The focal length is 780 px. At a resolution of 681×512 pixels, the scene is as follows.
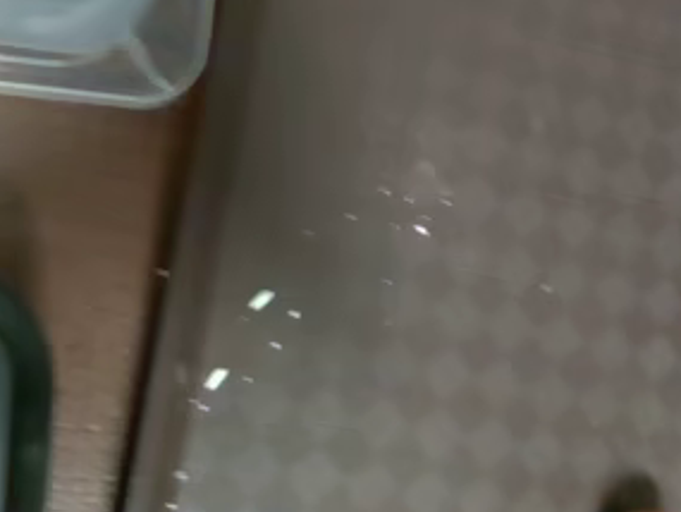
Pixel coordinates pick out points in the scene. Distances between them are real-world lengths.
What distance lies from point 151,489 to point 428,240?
107mm

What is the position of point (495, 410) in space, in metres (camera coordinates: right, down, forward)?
(0.045, 0.047, 0.240)

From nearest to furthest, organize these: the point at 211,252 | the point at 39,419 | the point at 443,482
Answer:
the point at 39,419
the point at 211,252
the point at 443,482

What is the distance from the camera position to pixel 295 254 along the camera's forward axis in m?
0.221

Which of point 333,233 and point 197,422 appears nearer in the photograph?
point 197,422

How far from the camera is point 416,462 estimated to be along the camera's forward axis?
0.750ft

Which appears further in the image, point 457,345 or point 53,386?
point 457,345

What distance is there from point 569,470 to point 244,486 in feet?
0.339

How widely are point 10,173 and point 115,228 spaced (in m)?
0.031

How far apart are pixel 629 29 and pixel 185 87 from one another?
0.488 ft

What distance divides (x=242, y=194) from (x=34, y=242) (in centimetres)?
5.8

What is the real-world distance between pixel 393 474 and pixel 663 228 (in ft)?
0.397

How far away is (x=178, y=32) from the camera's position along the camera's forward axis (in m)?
0.212

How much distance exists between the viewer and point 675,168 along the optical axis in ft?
0.899

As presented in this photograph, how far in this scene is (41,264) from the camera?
0.636 ft

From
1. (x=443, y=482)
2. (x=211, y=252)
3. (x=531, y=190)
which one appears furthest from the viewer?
(x=531, y=190)

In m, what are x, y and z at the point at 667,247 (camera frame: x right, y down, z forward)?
(0.103, -0.002, 0.270)

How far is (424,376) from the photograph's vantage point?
232 millimetres

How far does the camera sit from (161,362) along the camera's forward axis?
20.2cm

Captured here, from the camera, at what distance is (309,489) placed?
0.215m

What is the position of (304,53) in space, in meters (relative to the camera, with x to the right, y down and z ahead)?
(-0.011, -0.057, 0.228)

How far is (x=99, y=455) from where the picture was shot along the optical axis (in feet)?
0.637

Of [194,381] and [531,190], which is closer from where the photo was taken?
[194,381]
